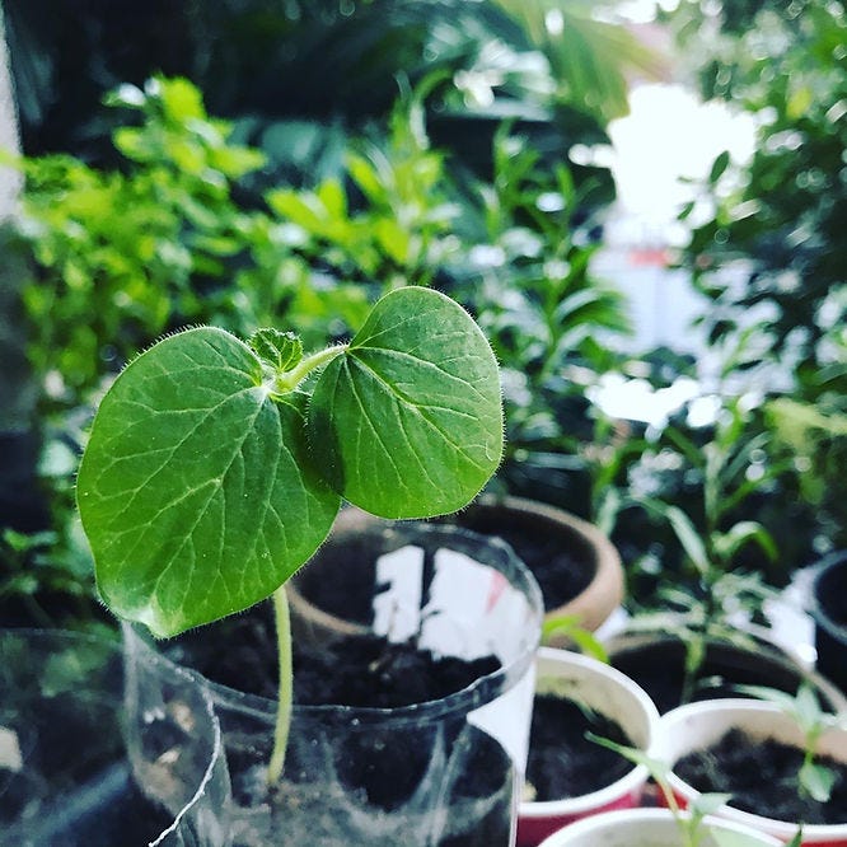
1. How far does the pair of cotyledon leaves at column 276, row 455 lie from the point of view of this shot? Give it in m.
Around 0.267 metres
